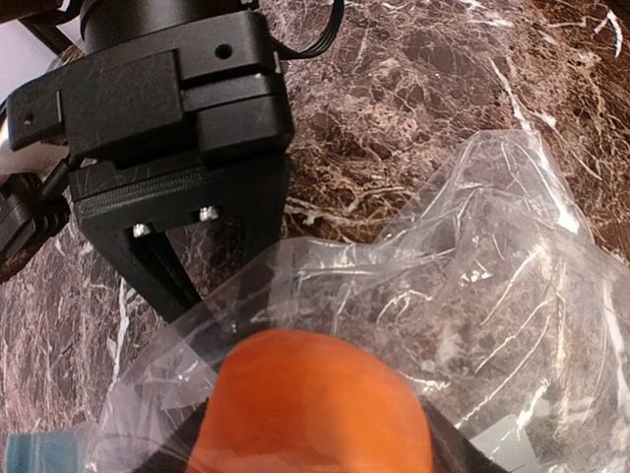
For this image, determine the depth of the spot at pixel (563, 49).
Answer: Around 13.1 centimetres
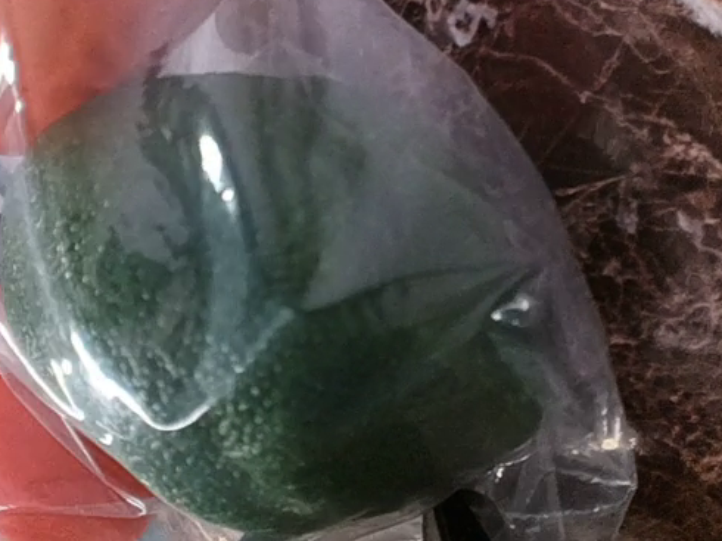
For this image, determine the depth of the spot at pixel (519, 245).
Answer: Around 6.8 centimetres
